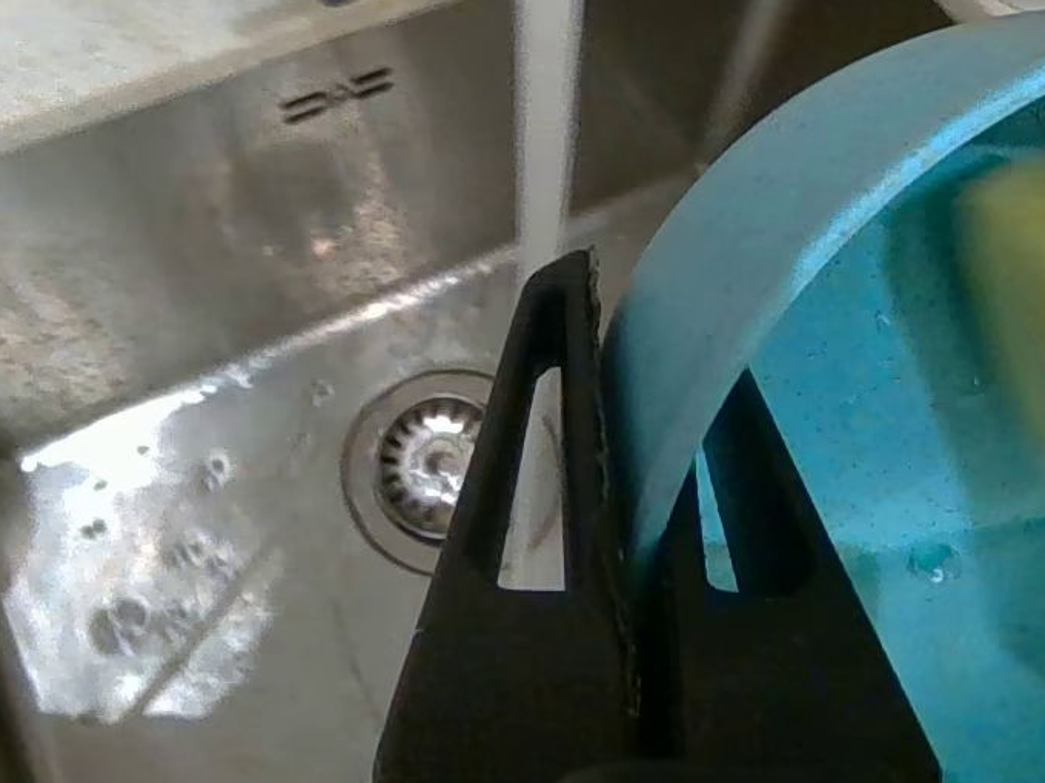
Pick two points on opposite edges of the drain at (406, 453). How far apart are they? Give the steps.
Actual span ≈ 10.2 cm
Opposite edges: (377, 548), (432, 372)
Span in the image = √((432 − 377)² + (548 − 372)²) = 184 px
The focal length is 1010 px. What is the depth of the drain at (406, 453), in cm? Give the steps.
Depth = focal length × actual span / span in the image = 1010 × 10.2 / 184 = 56.0 cm
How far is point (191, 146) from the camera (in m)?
0.408
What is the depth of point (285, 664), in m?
0.489
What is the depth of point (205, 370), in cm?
53.9
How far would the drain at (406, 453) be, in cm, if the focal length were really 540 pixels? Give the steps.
Depth = focal length × actual span / span in the image = 540 × 10.2 / 184 = 29.9 cm
